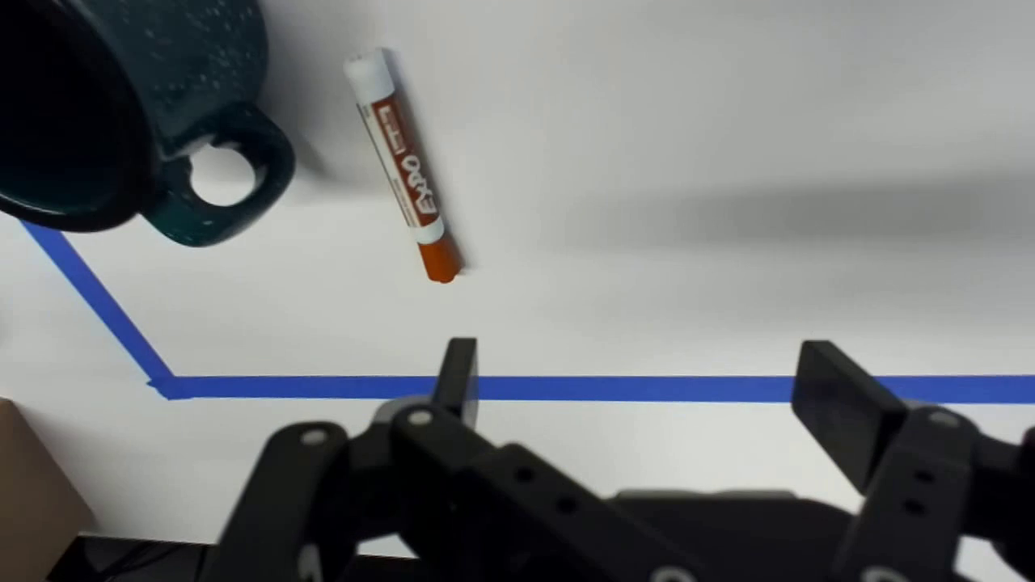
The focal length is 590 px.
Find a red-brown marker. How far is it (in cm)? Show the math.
Position in the image: (393, 138)
Opposite edges: (361, 55), (448, 281)
Size in the image = √((448 − 361)² + (281 − 55)²) = 242 px
True size ≈ 11.8 cm
Distance from the camera = focal length × true size / size in the image = 590 × 11.8 / 242 = 28.8 cm
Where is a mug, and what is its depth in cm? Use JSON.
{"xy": [134, 73], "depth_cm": 18.9}
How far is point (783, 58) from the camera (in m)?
0.227
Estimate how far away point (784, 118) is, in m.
0.242
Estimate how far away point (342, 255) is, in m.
0.330
